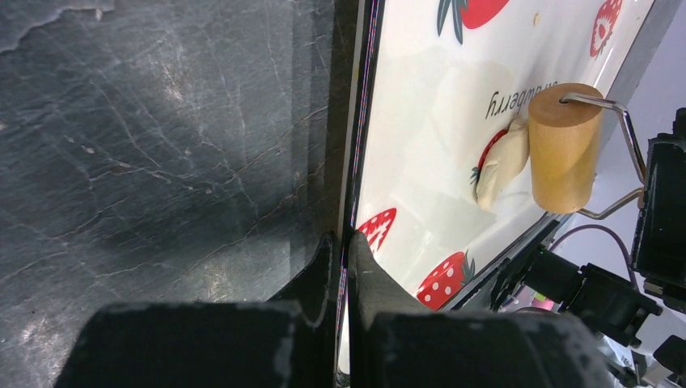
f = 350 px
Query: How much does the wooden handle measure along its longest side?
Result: I'd guess 3.5 inches.
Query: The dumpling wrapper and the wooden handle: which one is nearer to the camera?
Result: the wooden handle
